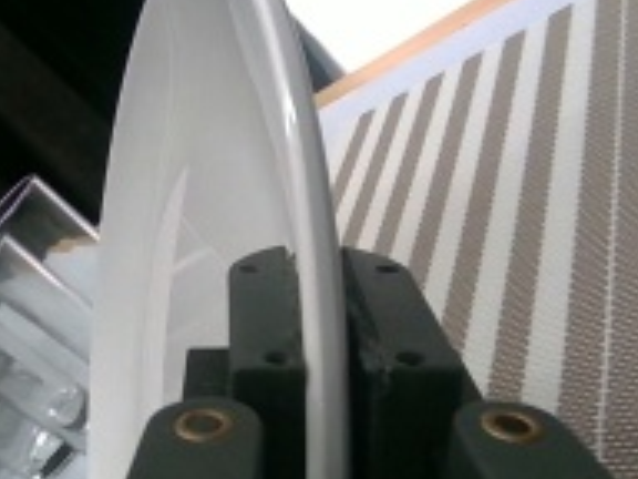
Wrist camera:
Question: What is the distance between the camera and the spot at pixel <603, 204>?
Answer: Somewhere near 23.6 cm.

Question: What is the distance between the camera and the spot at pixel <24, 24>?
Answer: Somewhere near 150.1 cm.

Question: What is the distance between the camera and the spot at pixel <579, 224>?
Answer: Somewhere near 23.7 cm.

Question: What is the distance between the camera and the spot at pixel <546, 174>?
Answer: Somewhere near 26.6 cm.

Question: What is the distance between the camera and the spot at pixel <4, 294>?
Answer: Somewhere near 28.5 cm.

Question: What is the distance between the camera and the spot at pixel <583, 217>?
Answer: Somewhere near 23.8 cm.

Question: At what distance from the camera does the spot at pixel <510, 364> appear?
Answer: Around 21.6 cm.

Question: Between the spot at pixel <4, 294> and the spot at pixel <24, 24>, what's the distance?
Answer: Around 140.0 cm, point to point.

